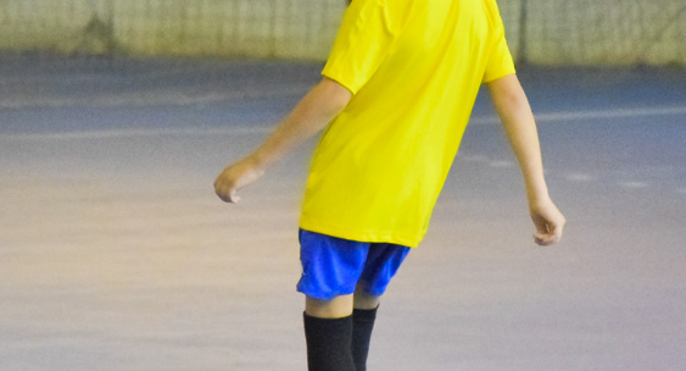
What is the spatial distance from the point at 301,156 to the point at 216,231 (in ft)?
14.0

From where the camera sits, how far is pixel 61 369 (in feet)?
33.3

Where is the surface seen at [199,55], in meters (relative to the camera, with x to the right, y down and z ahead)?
(-1.08, -0.97, 29.68)

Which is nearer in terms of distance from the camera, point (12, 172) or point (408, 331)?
point (408, 331)

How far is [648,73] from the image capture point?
26781 millimetres

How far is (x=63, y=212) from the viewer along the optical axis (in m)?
15.4

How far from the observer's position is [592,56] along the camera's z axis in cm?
2790

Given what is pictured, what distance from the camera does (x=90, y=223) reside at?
48.8 feet

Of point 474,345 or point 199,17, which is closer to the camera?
point 474,345

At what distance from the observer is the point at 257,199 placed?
16.1 m

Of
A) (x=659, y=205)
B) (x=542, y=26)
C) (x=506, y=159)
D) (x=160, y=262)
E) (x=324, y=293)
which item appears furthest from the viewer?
(x=542, y=26)

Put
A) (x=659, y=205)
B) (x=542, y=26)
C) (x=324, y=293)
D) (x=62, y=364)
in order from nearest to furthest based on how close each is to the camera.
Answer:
(x=324, y=293), (x=62, y=364), (x=659, y=205), (x=542, y=26)

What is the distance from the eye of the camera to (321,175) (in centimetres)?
754

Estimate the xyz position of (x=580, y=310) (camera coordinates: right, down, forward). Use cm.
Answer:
(71, 37, 1182)

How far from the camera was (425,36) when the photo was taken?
7.47 m

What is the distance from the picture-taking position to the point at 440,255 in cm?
1363

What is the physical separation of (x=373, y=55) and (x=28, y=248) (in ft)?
21.4

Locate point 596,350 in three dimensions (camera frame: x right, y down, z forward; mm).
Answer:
(684, 446, 10693)

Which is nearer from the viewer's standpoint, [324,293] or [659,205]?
[324,293]

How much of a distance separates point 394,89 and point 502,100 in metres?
0.30

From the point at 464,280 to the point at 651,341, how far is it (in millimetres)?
1852

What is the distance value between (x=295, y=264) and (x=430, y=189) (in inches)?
223

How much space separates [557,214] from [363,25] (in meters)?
0.68
